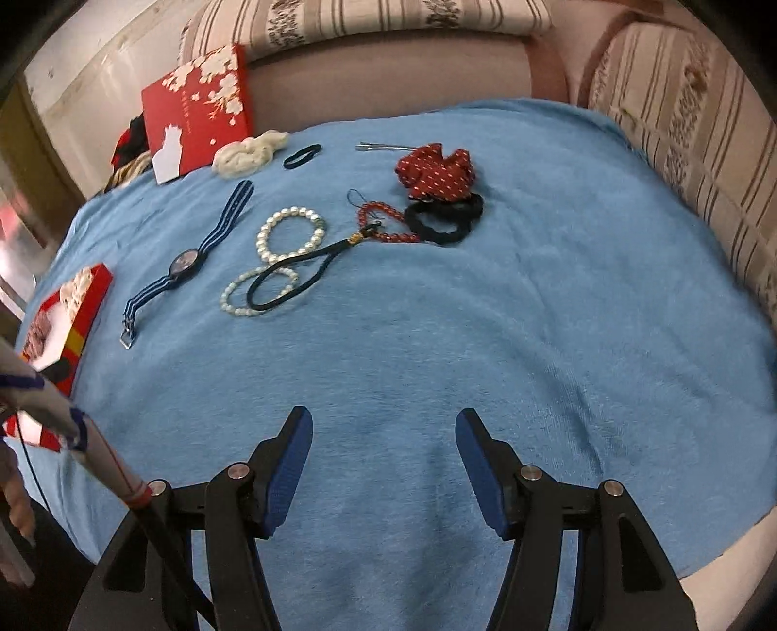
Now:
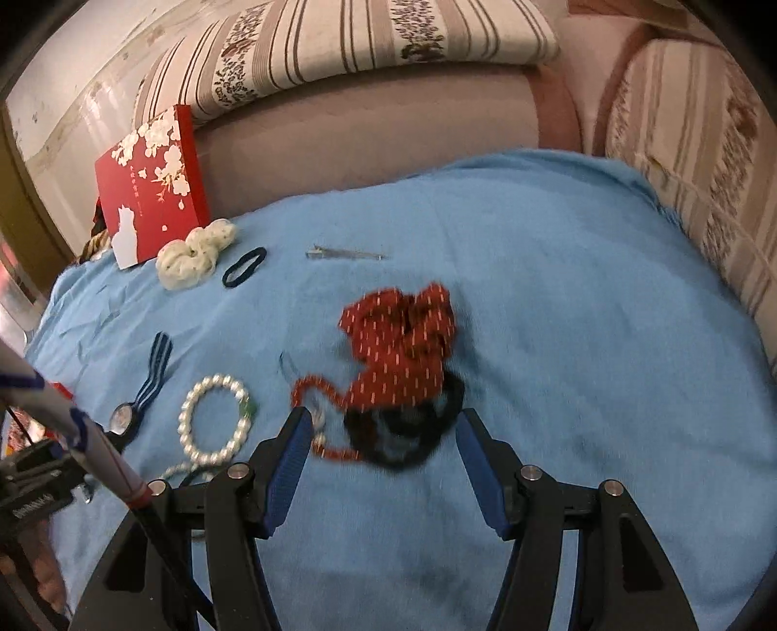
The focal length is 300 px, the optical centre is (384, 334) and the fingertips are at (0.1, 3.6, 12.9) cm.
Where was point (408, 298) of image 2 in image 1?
[444, 152]
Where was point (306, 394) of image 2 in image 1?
[369, 212]
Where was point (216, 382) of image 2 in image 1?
[293, 211]
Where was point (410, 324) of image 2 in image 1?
[446, 163]
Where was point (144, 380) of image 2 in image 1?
[212, 230]
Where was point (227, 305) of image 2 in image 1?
[290, 176]
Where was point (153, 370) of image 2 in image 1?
[226, 217]
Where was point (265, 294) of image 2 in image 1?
[324, 169]
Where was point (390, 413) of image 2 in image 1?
[438, 205]
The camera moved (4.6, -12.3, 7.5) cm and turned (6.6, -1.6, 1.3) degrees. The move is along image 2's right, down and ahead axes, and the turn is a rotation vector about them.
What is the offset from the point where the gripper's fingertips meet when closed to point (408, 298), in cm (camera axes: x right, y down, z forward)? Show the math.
Same point in image 1: (444, 152)
Lens distortion: too large to triangulate
Depth ~ 18.3 cm
Right of the camera = (x - centre x) * depth / focal length = (408 - 384) * 18.3 / 300 = 1.5 cm
Down from the camera = (y - centre y) * depth / focal length = (298 - 334) * 18.3 / 300 = -2.2 cm
From the fingertips = (right, down, depth) - fingertips = (1.5, -2.2, 18.3) - (0.1, 3.6, 12.9) = (1.4, -5.8, 5.4) cm
Would closing now pinch that exact spot? no
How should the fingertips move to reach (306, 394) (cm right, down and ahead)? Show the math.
Same point in image 1: (369, 212)
Lens distortion: too large to triangulate
Depth ~ 19.6 cm
Right of the camera ~ -5.3 cm
Down from the camera ~ 4.1 cm
From the fingertips = (right, down, depth) - fingertips = (-5.3, 4.1, 19.6) - (0.1, 3.6, 12.9) = (-5.4, 0.5, 6.7) cm
Would closing now pinch that exact spot? no
